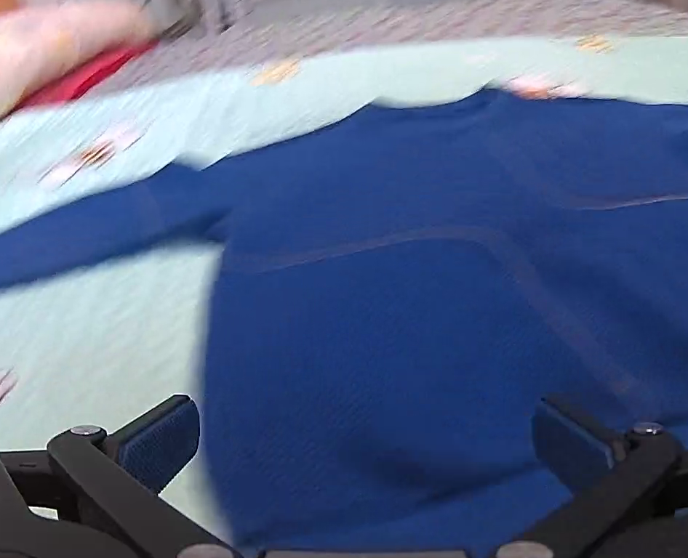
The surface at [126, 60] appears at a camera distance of one hundred thirty-four centimetres.
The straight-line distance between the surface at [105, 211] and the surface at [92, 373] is twenty-one centimetres.
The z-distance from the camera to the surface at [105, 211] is forty-four centimetres.
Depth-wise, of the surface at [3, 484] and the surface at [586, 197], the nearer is the surface at [3, 484].
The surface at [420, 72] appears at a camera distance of seventy-three centimetres.
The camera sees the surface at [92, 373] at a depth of twenty-eight centimetres.
